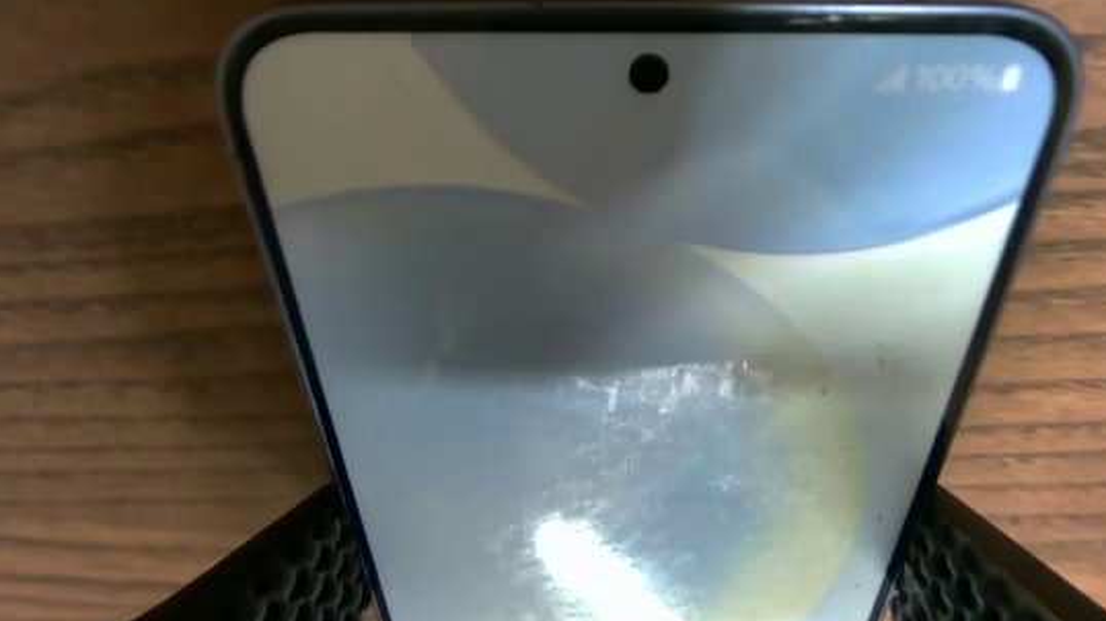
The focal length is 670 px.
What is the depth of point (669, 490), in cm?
8.2
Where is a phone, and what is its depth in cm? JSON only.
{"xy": [642, 223], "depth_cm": 6.5}
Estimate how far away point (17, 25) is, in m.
0.06
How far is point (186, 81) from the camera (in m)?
0.07
